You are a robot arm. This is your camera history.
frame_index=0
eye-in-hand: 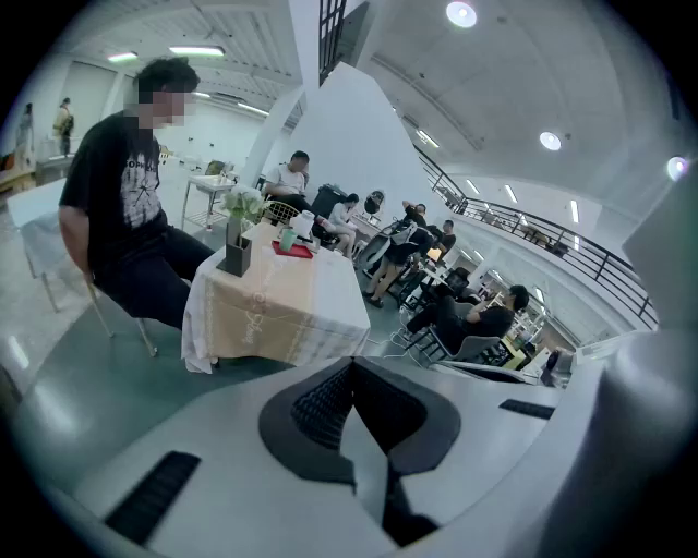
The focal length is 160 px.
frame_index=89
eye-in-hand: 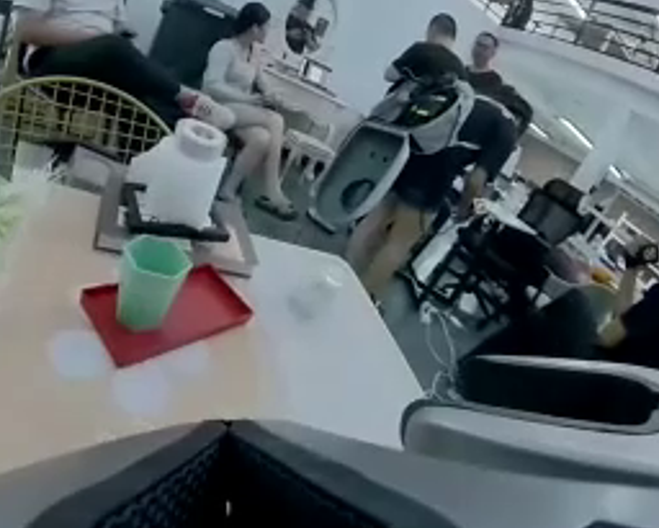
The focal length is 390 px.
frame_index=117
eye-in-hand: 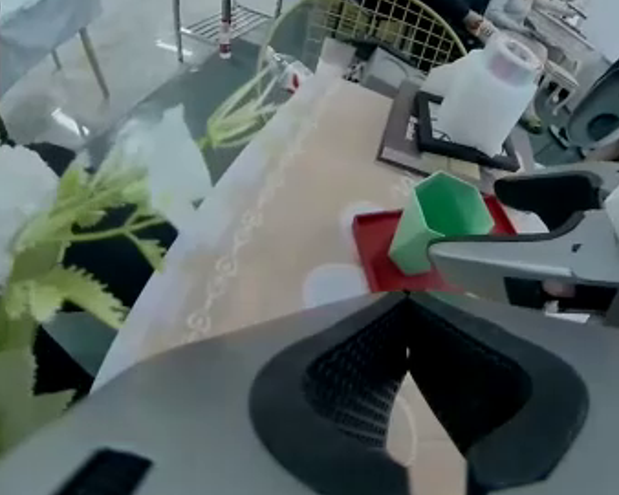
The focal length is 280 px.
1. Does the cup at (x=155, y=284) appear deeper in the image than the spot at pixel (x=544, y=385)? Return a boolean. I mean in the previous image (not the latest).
True
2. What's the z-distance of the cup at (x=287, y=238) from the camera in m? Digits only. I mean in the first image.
0.71
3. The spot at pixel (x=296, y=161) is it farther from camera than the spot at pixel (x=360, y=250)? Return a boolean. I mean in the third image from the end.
False
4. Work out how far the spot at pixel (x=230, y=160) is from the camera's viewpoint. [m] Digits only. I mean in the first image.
3.18
